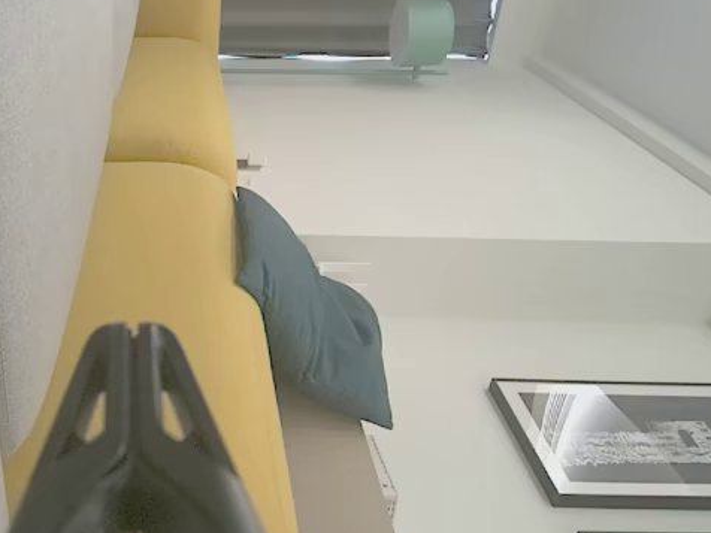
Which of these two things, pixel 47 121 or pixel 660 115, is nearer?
pixel 47 121

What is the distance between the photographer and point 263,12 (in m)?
3.766

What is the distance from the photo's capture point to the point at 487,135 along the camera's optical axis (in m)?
3.122

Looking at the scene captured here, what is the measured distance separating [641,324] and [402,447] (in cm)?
102.3

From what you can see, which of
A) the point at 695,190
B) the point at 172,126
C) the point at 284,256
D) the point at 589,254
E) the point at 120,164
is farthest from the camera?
the point at 695,190

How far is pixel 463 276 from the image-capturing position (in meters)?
2.354

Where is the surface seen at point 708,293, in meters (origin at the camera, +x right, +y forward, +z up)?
(1.002, 2.521, -0.082)

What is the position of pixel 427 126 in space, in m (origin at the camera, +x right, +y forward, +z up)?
(0.269, 3.160, 0.564)

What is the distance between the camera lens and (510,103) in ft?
11.692

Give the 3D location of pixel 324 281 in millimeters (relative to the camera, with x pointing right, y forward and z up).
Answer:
(-67, 1593, -31)

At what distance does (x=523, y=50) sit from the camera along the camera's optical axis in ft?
13.435

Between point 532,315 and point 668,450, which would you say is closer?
point 668,450

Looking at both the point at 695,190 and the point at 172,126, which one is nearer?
the point at 172,126

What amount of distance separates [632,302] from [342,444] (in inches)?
55.17

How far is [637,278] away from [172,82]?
1.487 m

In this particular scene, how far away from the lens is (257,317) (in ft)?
4.201

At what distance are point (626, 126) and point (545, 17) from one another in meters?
0.982

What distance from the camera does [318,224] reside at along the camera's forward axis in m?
2.244

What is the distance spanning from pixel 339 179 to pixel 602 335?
915mm

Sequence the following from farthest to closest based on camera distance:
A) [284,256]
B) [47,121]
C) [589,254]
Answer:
[589,254]
[284,256]
[47,121]

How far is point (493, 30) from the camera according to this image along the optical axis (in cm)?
402.2

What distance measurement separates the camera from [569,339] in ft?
7.818

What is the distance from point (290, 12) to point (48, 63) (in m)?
3.260
